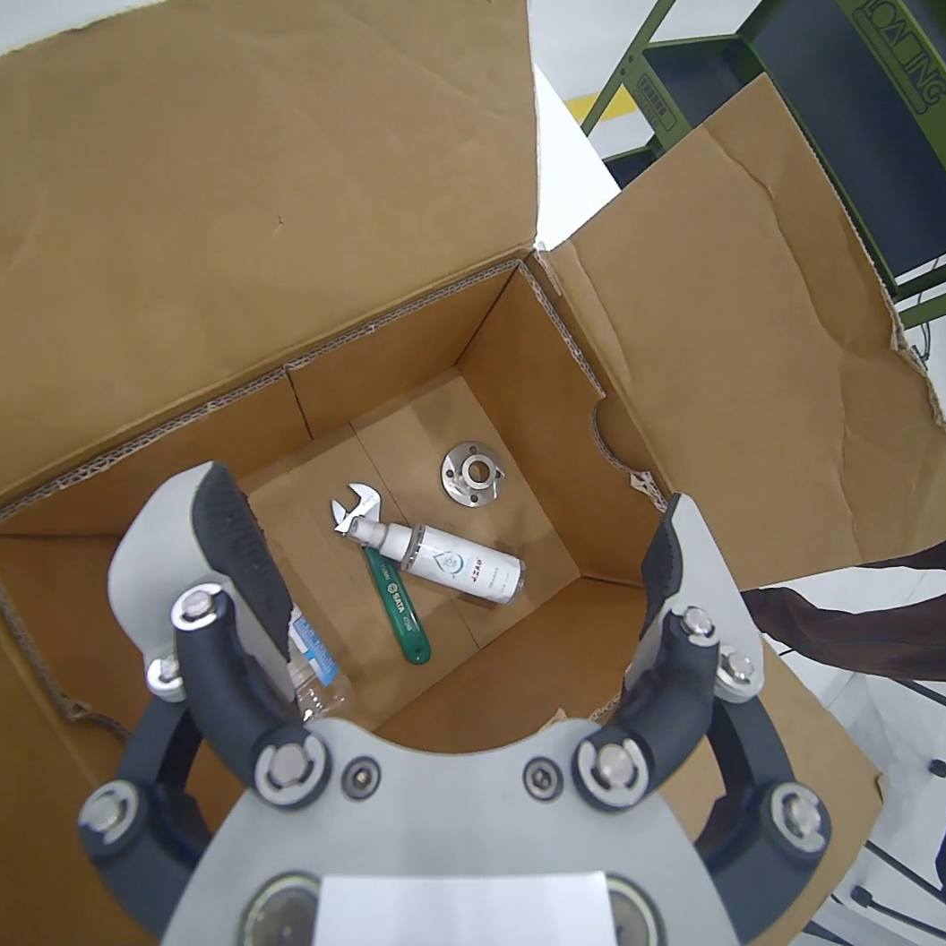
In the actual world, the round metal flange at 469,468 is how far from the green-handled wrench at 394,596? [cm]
Roughly 11.0 centimetres.

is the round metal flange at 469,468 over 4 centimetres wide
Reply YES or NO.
YES

